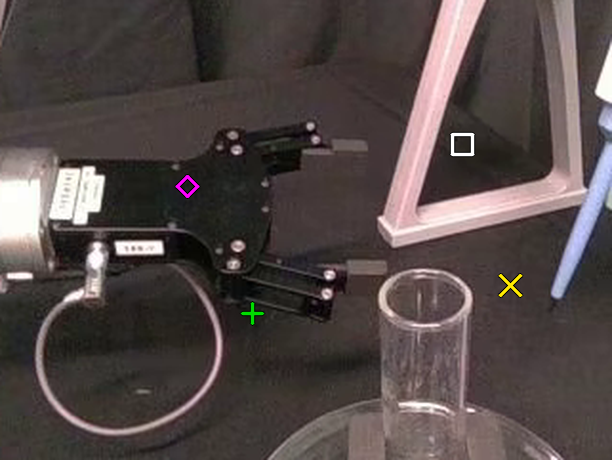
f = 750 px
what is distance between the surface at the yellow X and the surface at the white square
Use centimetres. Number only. 20
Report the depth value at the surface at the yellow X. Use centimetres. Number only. 48
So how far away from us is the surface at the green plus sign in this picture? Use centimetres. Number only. 46
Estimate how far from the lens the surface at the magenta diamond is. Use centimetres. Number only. 35
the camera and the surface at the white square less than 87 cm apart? yes
